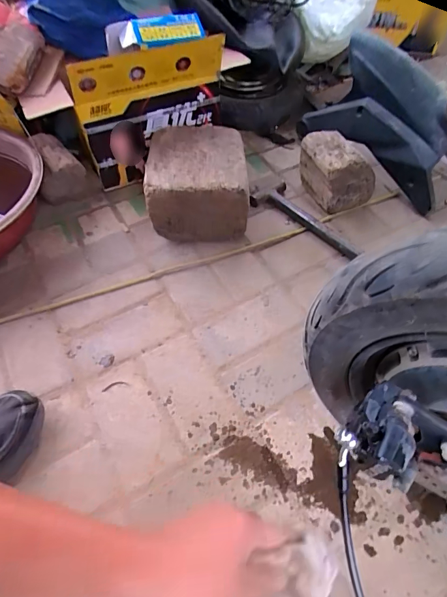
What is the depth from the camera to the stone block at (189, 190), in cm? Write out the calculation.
Opposite edges: (195, 126), (195, 242)
Real span across the view ≈ 23.9 cm
Span in the image = 242 - 126 = 116 px
Focal length ≈ 370 px
Distance = focal length * real span / span in the image = 370 * 23.9 / 116 = 76.2 cm
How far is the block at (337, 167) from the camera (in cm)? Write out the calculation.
Opposite edges: (336, 131), (336, 213)
Real span across the view ≈ 18.0 cm
Span in the image = 213 - 131 = 82 px
Distance = focal length * real span / span in the image = 370 * 18.0 / 82 = 81.2 cm
